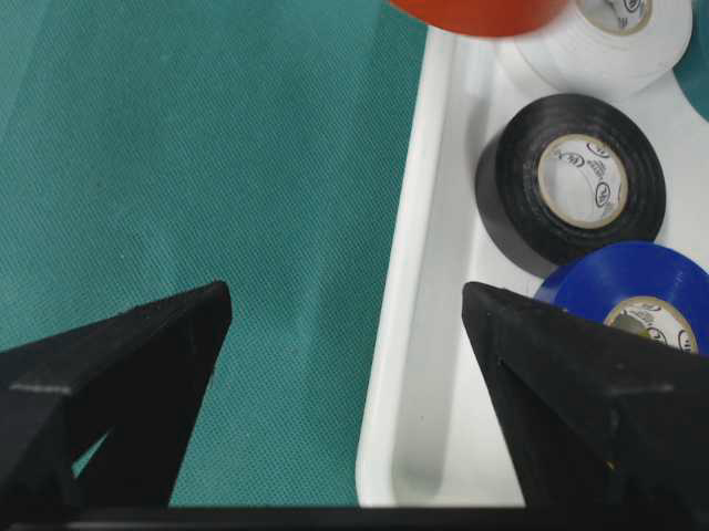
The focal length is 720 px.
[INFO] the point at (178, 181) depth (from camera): 25.5 cm
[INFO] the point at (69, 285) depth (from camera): 23.8 cm
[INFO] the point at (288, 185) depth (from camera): 26.5 cm
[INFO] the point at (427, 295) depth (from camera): 26.6 cm
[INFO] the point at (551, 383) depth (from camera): 10.7 cm
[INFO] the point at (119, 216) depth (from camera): 24.7 cm
